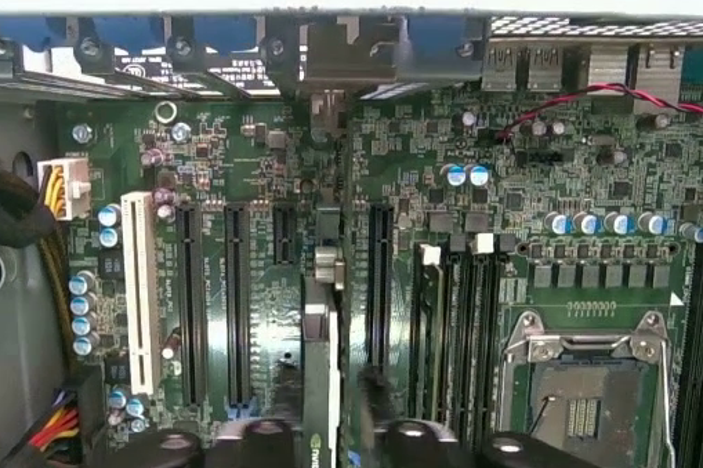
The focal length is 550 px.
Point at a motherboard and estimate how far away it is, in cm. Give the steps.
Position in the image: (272, 246)
Edges: (77, 325), (692, 297)
Apparent size = sqrt((692 - 77)**2 + (325 - 297)**2) = 616 px
Real size ~ 27.0 cm
Depth = focal length * real size / apparent size = 550 * 27.0 / 616 = 24.1 cm
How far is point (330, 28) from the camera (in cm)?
11.4
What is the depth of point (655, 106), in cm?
19.7
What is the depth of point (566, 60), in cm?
21.0
